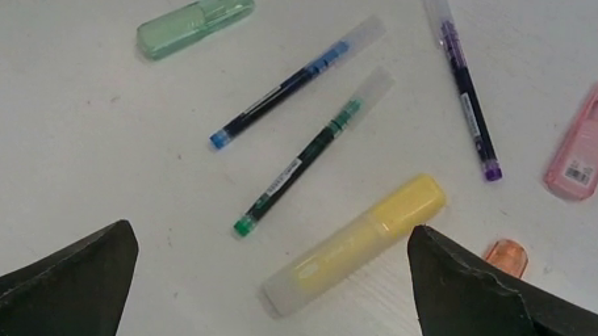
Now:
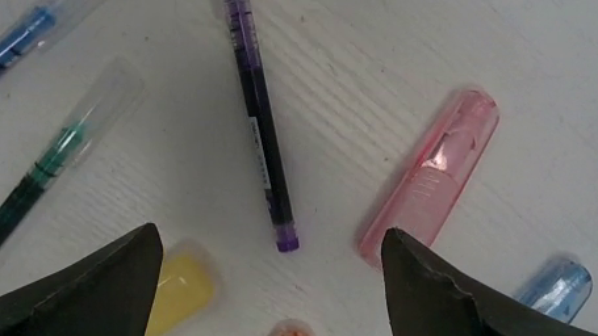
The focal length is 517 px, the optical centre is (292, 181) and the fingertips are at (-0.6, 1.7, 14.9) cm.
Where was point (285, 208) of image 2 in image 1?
[490, 149]
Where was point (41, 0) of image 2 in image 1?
[342, 39]
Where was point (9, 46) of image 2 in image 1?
[324, 59]
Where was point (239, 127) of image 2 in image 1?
[454, 104]
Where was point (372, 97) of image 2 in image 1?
[539, 87]
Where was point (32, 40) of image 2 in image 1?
[335, 57]
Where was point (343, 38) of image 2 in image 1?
[515, 56]
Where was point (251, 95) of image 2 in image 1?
[462, 82]
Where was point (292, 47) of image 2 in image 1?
[482, 63]
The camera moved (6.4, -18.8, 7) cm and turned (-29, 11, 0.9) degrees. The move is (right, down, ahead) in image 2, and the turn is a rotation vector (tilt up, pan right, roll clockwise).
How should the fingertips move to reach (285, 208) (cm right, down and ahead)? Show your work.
Match in image 1: (490, 149)
Lens distortion: small
With the camera's turn undone = (490, 149) rotated by (29, -11, -0.9) degrees = (403, -141)
Shift in y = -141 − 208 = -349 px
Pixels from centre = -141 − 181 = -322 px
Depth = (focal length × move down − pixels from centre × move ahead) ÷ shift = (517 × (-18.8) − (-322) × 7) ÷ (-349) = (-9719.6 − (-2254)) ÷ (-349) = -7465.6 ÷ (-349) = 21.4 cm
Right of the camera = (x − centre x) × depth ÷ focal length = (285 − 292) × 21.4 ÷ 517 = -0.3 cm
Down from the camera = (y − centre y) × depth ÷ focal length = (208 − 181) × 21.4 ÷ 517 = 1.1 cm
From the fingertips = (right, down, depth) − fingertips = (-0.3, 1.1, 21.4) − (-0.6, 1.7, 14.9) = (0.3, -0.6, 6.5) cm
Would closing now pinch that exact spot? no
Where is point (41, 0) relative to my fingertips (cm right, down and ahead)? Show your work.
Match in image 1: (342, 39)
Lens distortion: small
With the camera's turn undone = (342, 39) rotated by (29, -11, -0.9) degrees = (234, -326)
Shift in y = -326 − 0 = -326 px
Pixels from centre = -326 − 181 = -507 px
Depth = (focal length × move down − pixels from centre × move ahead) ÷ shift = (517 × (-18.8) − (-507) × 7) ÷ (-326) = (-9719.6 − (-3549)) ÷ (-326) = -6170.6 ÷ (-326) = 18.9 cm
Right of the camera = (x − centre x) × depth ÷ focal length = (41 − 292) × 18.9 ÷ 517 = -9.2 cm
Down from the camera = (y − centre y) × depth ÷ focal length = (0 − 181) × 18.9 ÷ 517 = -6.6 cm
From the fingertips = (right, down, depth) − fingertips = (-9.2, -6.6, 18.9) − (-0.6, 1.7, 14.9) = (-8.6, -8.3, 4.0) cm
Would closing now pinch that exact spot? no
